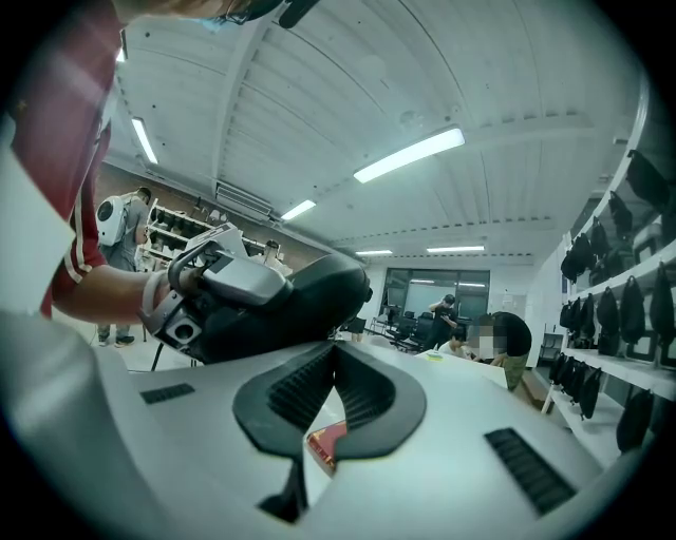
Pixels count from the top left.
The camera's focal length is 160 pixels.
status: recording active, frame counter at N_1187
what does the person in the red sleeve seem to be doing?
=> they seem to be handling a grey and black handheld device over a white surface.
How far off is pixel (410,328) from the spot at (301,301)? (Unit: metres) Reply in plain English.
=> ~4.71 meters
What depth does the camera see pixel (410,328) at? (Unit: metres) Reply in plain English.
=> About 3.96 meters.
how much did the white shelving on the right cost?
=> i can't tell what the shelving cost from a photo.
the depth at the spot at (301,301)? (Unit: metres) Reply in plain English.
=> 0.10 meters or so.
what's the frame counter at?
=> N_1187
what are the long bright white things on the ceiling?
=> ceiling lights
